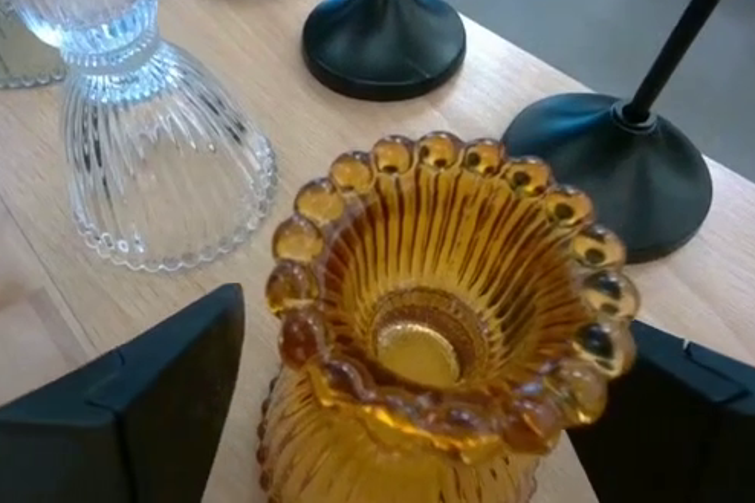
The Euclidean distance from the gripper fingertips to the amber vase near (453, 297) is 2.1 centimeters.
